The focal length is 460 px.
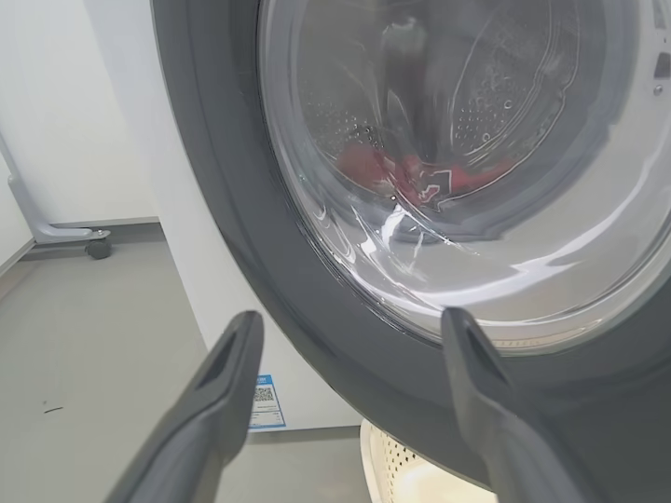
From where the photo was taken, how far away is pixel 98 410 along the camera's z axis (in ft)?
2.220

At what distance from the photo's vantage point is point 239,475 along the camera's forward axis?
0.569 m

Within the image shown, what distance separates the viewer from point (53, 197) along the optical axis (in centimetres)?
102.7

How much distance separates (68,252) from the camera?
1071mm

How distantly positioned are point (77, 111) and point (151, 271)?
0.357m

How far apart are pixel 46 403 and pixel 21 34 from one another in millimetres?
673

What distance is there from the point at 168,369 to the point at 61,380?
0.168m

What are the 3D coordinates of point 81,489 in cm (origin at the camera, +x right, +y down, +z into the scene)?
(-31.0, 29.1, 56.5)

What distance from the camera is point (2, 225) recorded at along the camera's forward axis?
3.170 feet

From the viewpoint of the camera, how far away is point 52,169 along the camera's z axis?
3.254 ft

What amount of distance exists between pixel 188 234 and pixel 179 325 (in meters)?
0.419

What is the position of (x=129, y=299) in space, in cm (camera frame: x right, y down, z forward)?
(-40.8, 9.5, 91.6)

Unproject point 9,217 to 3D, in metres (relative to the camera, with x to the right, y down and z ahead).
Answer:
(-0.700, -0.073, 0.985)

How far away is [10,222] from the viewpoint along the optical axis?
0.990 meters

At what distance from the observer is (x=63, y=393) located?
709 mm

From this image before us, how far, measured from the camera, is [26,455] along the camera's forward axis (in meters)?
0.613
